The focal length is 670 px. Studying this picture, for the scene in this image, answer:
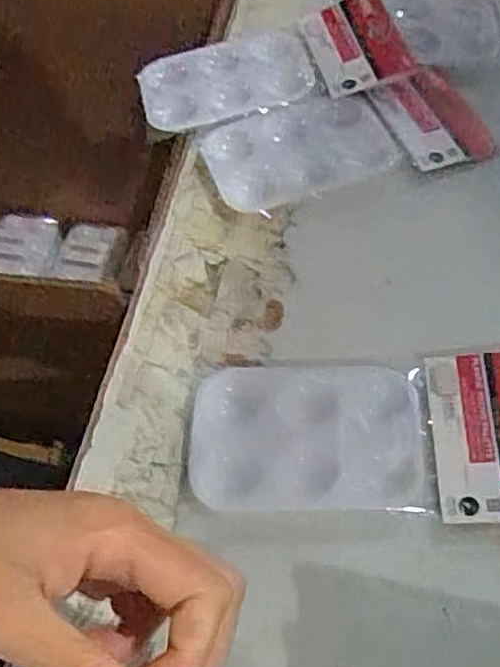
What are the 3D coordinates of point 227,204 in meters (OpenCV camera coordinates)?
(-0.013, -0.084, 0.478)

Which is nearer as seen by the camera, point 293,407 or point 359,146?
point 293,407

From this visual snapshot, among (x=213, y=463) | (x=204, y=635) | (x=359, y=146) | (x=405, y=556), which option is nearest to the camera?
(x=204, y=635)

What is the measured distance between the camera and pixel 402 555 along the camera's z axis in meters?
0.322

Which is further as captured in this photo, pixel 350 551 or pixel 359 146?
pixel 359 146

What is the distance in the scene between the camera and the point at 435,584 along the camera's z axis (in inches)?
12.35

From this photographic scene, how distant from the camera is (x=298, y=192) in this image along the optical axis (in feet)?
1.531

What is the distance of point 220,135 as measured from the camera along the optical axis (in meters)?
0.503

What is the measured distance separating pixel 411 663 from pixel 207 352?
211 mm

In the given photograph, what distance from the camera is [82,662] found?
185mm

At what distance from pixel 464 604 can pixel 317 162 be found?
30.4 cm

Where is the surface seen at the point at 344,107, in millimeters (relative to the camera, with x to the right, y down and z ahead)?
(69, -155, 499)

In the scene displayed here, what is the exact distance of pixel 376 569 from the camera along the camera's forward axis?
0.322 m

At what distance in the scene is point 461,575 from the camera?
314 mm

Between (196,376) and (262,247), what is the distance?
0.106 m

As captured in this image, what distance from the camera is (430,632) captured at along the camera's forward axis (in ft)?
0.992

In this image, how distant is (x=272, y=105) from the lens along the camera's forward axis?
51.5 centimetres

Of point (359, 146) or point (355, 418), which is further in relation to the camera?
point (359, 146)

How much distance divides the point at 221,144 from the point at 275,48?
0.322 feet

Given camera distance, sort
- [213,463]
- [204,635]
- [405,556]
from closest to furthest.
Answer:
1. [204,635]
2. [405,556]
3. [213,463]

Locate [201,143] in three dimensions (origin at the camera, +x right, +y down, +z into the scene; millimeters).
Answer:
(-31, -128, 501)

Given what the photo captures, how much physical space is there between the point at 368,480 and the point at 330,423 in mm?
39

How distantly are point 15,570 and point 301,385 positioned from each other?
21.0 centimetres
